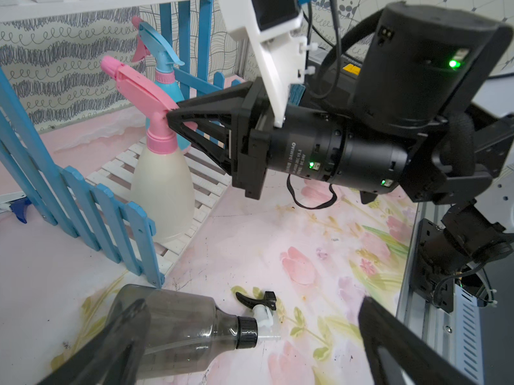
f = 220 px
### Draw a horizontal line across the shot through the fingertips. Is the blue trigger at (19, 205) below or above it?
above

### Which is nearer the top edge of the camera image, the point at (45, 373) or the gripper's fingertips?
the gripper's fingertips

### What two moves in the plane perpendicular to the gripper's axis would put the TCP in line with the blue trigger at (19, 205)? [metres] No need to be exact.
0.34 to the left and 0.08 down

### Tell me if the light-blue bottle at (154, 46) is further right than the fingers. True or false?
false

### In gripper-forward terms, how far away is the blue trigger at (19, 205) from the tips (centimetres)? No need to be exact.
21

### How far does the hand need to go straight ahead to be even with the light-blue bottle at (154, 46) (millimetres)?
326

